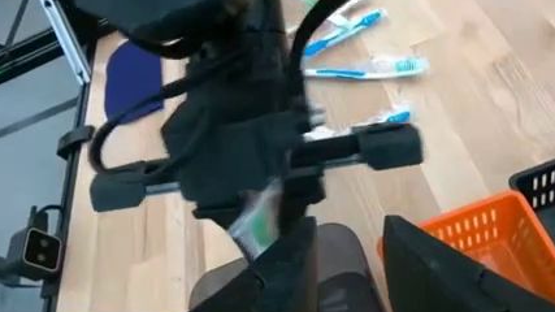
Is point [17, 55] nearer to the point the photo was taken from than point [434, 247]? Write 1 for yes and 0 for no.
0

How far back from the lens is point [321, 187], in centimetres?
22.8 cm

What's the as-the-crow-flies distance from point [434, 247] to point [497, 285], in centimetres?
1.8 cm

